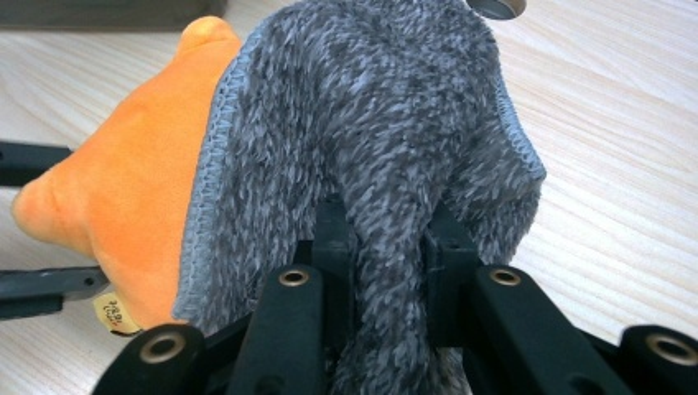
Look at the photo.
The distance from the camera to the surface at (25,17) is 26.3 centimeters.
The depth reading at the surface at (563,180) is 22.4 centimeters.
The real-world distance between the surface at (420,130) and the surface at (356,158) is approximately 1.6 centimeters.
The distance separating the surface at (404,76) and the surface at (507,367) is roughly 6.6 centimeters.
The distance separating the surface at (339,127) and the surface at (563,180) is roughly 19.5 centimeters.
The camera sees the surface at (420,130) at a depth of 8.4 centimeters.
